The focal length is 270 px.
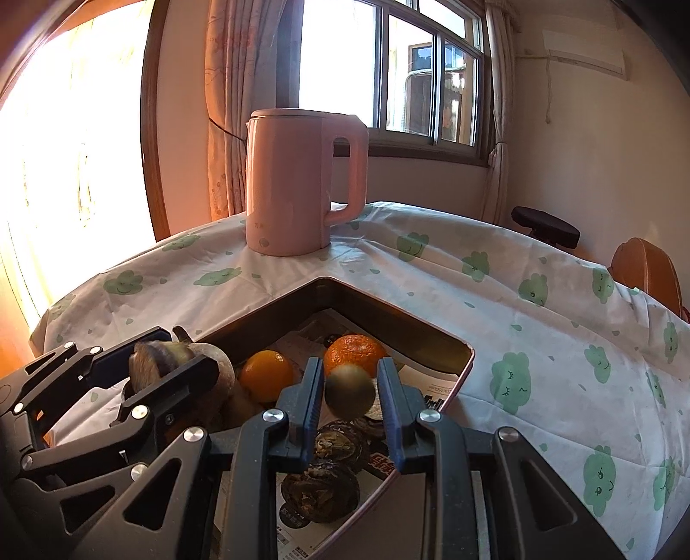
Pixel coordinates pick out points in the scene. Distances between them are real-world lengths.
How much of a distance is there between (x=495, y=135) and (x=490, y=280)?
2.14 meters

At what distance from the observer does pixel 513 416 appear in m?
0.16

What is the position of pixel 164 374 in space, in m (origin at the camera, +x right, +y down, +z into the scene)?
(-0.084, 0.036, 0.096)

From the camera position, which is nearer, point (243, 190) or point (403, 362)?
point (403, 362)

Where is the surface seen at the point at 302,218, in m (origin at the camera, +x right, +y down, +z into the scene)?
(-0.065, -0.112, 0.362)

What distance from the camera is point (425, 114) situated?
1.40 metres

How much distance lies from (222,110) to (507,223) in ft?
7.34

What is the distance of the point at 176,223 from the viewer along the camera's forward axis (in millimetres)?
846

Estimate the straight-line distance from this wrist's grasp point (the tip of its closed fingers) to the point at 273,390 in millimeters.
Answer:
67

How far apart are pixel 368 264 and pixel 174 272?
0.914 ft

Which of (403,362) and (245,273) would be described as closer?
(403,362)

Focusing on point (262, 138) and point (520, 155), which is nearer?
point (262, 138)

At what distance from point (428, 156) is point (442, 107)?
0.44 m

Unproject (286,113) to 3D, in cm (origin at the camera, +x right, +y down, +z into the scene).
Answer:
(-7.9, -23.7, 27.5)

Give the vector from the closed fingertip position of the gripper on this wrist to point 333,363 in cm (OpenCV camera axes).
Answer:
(-1.1, 0.9, 4.6)

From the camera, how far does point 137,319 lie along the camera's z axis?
239 millimetres

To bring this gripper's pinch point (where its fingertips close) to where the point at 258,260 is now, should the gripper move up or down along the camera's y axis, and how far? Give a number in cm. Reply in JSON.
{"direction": "up", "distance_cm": 8.8}

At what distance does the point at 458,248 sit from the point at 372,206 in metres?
0.16

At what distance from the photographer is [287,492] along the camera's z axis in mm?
106

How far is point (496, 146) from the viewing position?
167.6cm

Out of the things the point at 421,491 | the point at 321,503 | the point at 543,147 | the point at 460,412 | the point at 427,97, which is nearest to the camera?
the point at 321,503

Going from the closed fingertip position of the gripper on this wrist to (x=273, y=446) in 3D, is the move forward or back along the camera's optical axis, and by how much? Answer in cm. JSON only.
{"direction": "back", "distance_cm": 6.1}

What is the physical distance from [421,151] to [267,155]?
1.40 m

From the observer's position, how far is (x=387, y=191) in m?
1.40

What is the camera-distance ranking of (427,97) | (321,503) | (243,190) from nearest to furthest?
(321,503)
(243,190)
(427,97)

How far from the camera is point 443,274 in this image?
325mm

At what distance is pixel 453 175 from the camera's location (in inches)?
65.06
